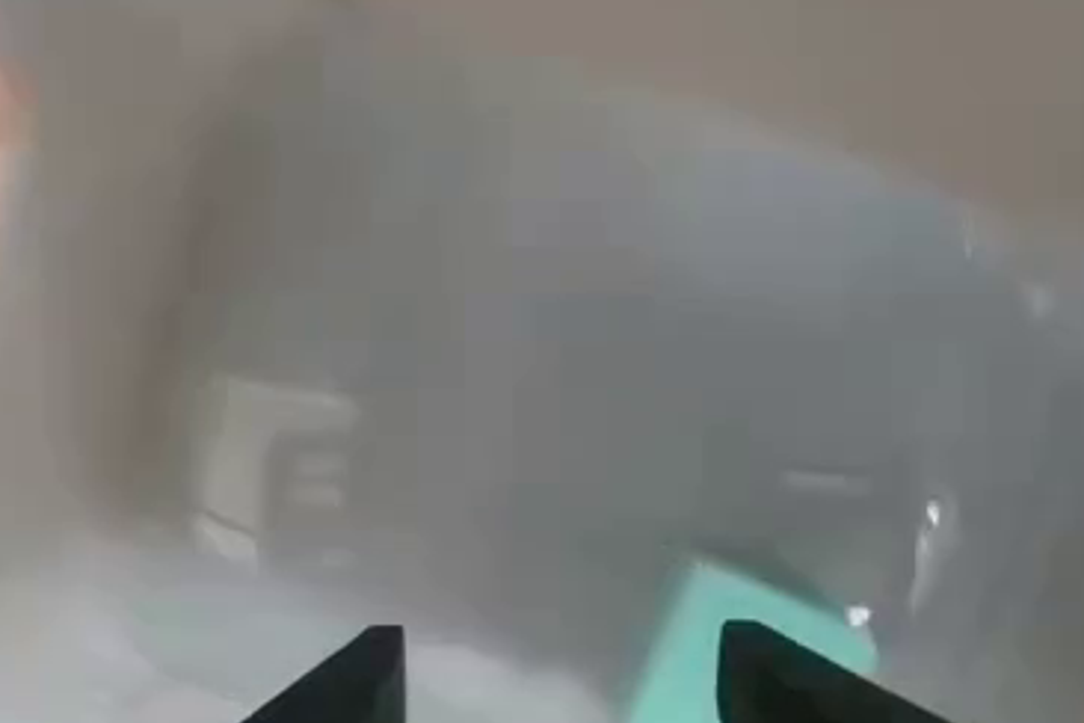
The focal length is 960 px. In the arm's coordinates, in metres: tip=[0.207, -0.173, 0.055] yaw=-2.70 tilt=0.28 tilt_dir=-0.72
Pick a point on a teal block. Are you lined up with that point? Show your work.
Teal block: pixel (724, 597)
Going straight down, the gripper lands at: (585, 561)
Error right in the picture ≈ 0.022 m
Error up in the picture ≈ -0.001 m
Picture right, in the arm's axes = (cos(yaw), sin(yaw)) = (cos(-2.70), sin(-2.70)) = (-0.904, -0.427)
Picture up, in the arm's axes = (-sin(yaw), cos(yaw)) = (0.427, -0.904)
Move = error right × picture right + error up × picture up = 0.022 × (-0.904, -0.427) + (-0.001) × (0.427, -0.904) = (-0.020, -0.008) m
New position = tip + move = (0.207, -0.173) + (-0.020, -0.008) = (0.187, -0.181) m
Length of the move = √((-0.020)² + (-0.008)²) = 0.022 m
Lined up (within 0.02 m)? 0.022 ≥ 0.02, so no
